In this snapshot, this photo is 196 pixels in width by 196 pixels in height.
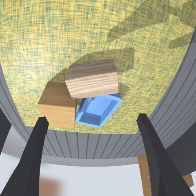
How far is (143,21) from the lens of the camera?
0.464 ft

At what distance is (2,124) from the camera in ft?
1.661

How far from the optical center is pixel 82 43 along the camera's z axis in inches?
6.49

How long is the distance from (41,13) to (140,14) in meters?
0.149

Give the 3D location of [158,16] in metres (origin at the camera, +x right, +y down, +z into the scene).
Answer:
(0.098, -0.129, 0.132)

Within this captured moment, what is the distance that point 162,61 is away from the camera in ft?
0.622

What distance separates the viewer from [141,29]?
0.150 m

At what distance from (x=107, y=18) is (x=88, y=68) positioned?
83mm

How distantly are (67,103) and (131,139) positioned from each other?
0.314 meters

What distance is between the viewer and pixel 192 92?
251 mm

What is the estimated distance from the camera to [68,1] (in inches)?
4.61

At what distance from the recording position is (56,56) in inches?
6.91

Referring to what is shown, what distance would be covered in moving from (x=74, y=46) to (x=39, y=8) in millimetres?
86

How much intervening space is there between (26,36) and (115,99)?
0.643 ft

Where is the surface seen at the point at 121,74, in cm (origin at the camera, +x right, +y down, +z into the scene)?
(4.4, -4.3, 20.8)

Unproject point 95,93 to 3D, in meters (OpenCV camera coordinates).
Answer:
(-0.004, -0.007, 0.175)

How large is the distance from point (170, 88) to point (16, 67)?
337 millimetres

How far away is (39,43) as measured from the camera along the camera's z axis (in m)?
0.156
